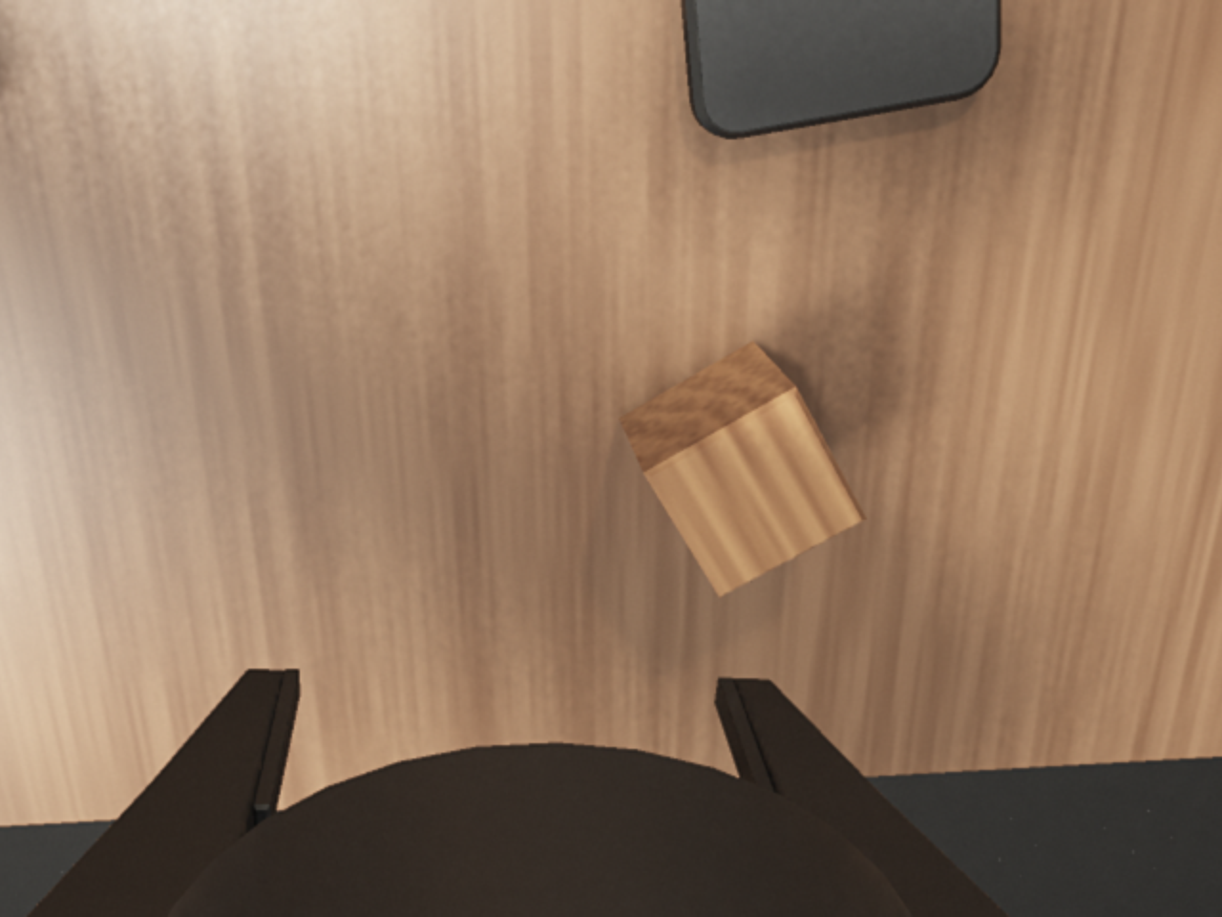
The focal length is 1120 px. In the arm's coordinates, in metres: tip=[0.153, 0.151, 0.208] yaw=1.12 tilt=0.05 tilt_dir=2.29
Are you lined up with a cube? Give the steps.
Cube: pixel (741, 469)
Spot straight below the gripper: (476, 403)
Gap right in the picture ≈ 0.059 m
Gap up in the picture ≈ -0.002 m
Picture right, in the arm's axes = (cos(yaw), sin(yaw)) = (cos(1.12), sin(1.12)) = (0.436, 0.900)
Picture up, in the arm's axes = (-sin(yaw), cos(yaw)) = (-0.900, 0.436)
Move = gap right × picture right + gap up × picture up = 0.059 × (0.436, 0.900) + (-0.002) × (-0.900, 0.436) = (0.028, 0.052) m
Target = tip + move = (0.153, 0.151) + (0.028, 0.052) = (0.181, 0.203) m
Distance to move = √(0.028² + 0.052²) = 0.059 m
Lined up (within 0.02 m)? 0.059 ≥ 0.02, so no
